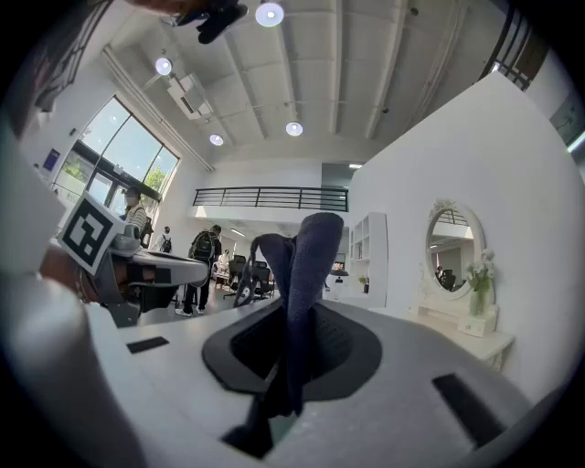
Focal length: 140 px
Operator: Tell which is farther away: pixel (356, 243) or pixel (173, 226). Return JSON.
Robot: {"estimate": "pixel (173, 226)"}
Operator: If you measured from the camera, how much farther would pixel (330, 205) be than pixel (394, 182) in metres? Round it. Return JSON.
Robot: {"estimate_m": 2.8}
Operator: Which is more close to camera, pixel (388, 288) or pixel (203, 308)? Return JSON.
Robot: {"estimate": "pixel (388, 288)"}
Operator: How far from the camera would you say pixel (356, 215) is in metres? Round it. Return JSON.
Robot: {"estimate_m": 3.2}
